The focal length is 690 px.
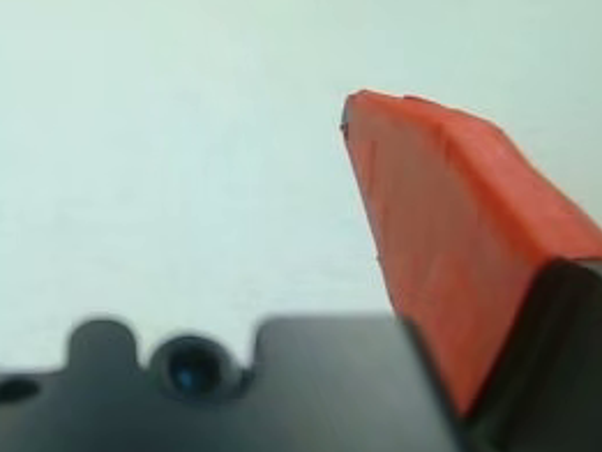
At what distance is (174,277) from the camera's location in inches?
9.55

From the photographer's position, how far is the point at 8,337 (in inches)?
7.94

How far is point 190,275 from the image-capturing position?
0.244 meters

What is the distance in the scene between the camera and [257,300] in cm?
24.0

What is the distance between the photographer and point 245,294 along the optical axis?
0.242 meters

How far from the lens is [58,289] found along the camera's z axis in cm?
22.6
